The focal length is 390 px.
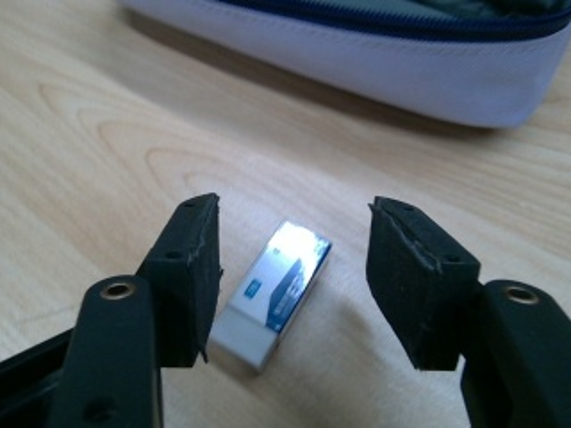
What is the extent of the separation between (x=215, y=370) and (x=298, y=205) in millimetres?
62

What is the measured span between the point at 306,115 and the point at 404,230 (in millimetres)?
96

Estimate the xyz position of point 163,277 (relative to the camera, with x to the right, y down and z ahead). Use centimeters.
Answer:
(-2.2, 1.2, 6.9)

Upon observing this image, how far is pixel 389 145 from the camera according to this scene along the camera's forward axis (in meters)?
0.16

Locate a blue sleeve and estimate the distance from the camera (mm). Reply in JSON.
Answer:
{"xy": [277, 289], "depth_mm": 111}

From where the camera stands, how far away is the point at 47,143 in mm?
158

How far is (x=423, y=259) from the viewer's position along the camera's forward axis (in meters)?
0.08

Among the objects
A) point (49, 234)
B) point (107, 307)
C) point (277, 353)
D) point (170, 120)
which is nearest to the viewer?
point (107, 307)

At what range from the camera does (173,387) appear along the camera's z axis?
10.6 centimetres

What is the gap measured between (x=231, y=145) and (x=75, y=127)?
0.07m

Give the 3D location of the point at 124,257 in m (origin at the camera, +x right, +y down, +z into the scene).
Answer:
(-0.055, 0.015, 0.129)

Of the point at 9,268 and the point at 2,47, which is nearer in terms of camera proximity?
the point at 9,268

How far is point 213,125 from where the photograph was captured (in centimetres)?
16.4

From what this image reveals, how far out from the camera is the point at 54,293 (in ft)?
0.40

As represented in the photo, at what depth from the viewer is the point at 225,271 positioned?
0.414 feet

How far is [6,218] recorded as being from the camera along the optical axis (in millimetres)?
137

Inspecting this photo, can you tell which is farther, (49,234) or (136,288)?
(49,234)
